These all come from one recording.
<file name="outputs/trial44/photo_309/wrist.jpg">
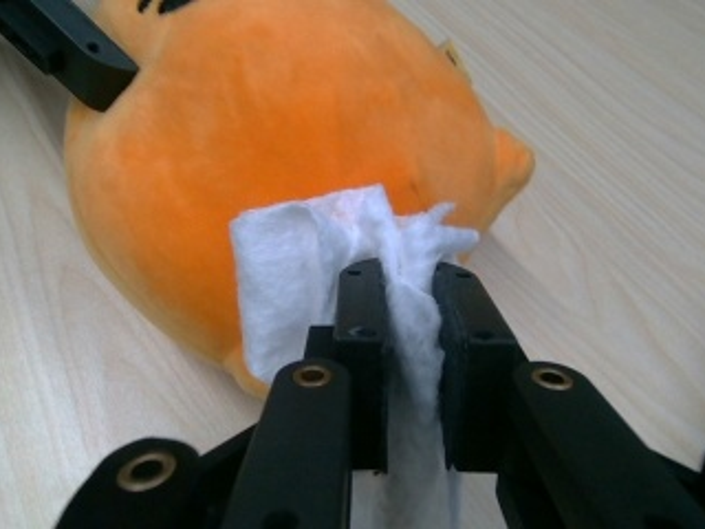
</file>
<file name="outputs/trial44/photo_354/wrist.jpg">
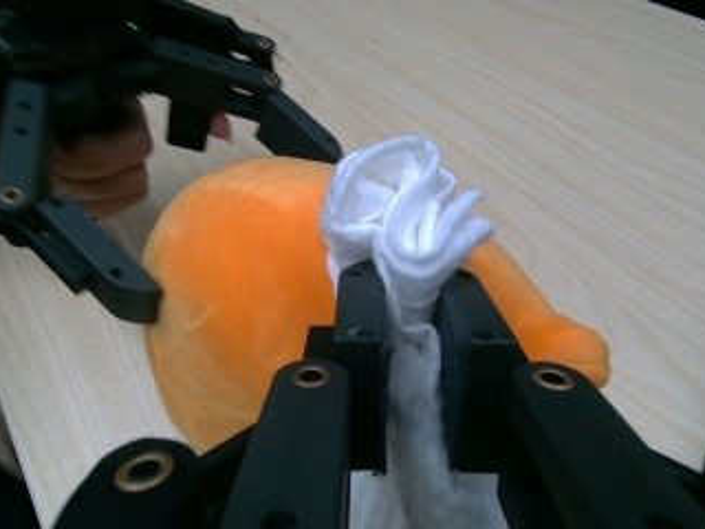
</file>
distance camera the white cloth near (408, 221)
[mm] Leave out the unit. 97
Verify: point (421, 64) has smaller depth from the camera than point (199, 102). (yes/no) No.
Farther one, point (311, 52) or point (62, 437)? point (311, 52)
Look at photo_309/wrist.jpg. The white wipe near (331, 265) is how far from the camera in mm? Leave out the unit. 95
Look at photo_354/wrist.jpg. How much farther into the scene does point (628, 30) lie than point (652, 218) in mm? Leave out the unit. 147
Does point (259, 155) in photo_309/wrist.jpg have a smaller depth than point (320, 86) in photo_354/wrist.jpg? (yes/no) Yes.
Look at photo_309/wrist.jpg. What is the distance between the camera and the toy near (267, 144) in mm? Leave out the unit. 126
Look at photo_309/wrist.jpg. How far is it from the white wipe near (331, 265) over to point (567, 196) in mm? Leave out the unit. 177
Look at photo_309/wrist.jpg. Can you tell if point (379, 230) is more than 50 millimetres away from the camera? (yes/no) Yes.
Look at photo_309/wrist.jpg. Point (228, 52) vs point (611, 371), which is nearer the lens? point (228, 52)
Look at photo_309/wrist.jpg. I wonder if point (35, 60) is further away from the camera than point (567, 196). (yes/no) No.
